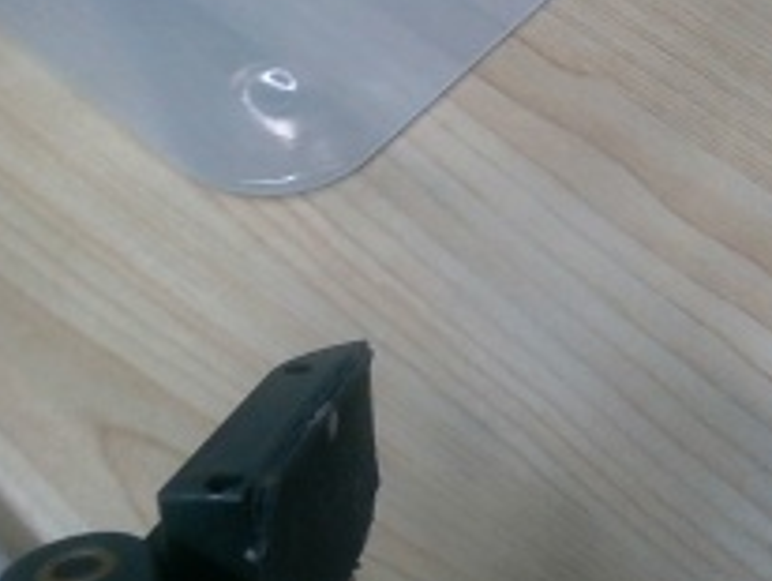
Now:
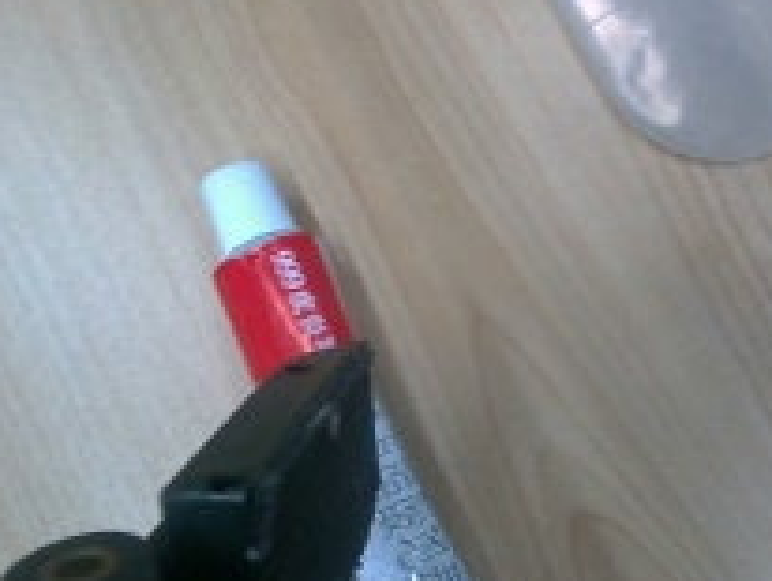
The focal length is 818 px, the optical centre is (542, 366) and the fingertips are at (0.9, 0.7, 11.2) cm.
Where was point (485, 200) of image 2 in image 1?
[77, 312]
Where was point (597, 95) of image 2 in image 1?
[170, 173]
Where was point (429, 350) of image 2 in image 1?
[55, 485]
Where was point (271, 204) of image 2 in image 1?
out of view
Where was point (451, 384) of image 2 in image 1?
[92, 511]
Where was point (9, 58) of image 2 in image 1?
out of view
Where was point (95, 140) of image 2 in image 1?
out of view
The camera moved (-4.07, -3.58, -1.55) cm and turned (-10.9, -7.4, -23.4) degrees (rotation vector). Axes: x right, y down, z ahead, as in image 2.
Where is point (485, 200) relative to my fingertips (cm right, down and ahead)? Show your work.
Match in image 1: (77, 312)
Lens distortion: small
Without the rotation = (77, 312) rotated by (10.9, 7.4, 23.4) degrees = (275, 3)
Shift in x = 275 - 485 = -210 px
Pixels from centre = 275 - 542 = -267 px
Depth = (focal length * move right - pixels from centre * move ahead) / shift = (818 * (-4.07) - (-267) * (-1.55)) / (-210) = (-3329.26 - 413.85) / (-210) = -3743.11 / (-210) = 17.8 cm
Right of the camera = (x - centre x) * depth / focal length = (485 - 542) * 17.8 / 818 = -1.2 cm
Down from the camera = (y - centre y) * depth / focal length = (200 - 366) * 17.8 / 818 = -3.6 cm
Offset = (right, down, depth) - fingertips = (-1.2, -3.6, 17.8) - (0.9, 0.7, 11.2) = (-2.1, -4.3, 6.6) cm
Between the fingers? no
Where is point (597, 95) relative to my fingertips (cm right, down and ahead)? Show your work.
Match in image 1: (170, 173)
Lens distortion: small
Without the rotation = (170, 173) rotated by (10.9, 7.4, 23.4) degrees = (405, -104)
Shift in y = -104 - 95 = -199 px
Pixels from centre = -104 - 366 = -470 px
Depth = (focal length * move down - pixels from centre * move ahead) / shift = (818 * (-3.58) - (-470) * (-1.55)) / (-199) = (-2928.44 - 728.5) / (-199) = -3656.94 / (-199) = 18.4 cm
Right of the camera = (x - centre x) * depth / focal length = (597 - 542) * 18.4 / 818 = 1.2 cm
Down from the camera = (y - centre y) * depth / focal length = (95 - 366) * 18.4 / 818 = -6.1 cm
Offset = (right, down, depth) - fingertips = (1.2, -6.1, 18.4) - (0.9, 0.7, 11.2) = (0.3, -6.8, 7.2) cm
Between the fingers? no
